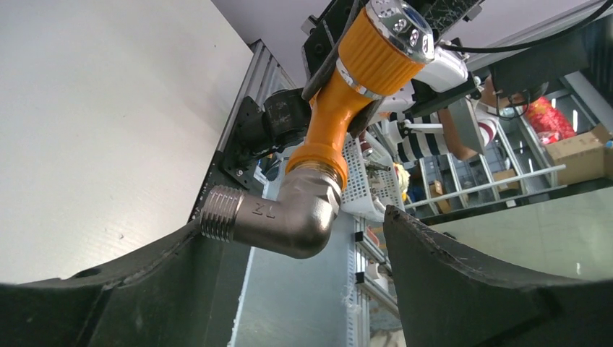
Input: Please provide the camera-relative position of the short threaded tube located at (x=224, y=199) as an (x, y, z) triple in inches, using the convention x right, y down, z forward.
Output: [-1.2, 0.3, 4.4]
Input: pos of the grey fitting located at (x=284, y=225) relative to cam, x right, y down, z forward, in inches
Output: [-0.3, 0.7, 4.3]
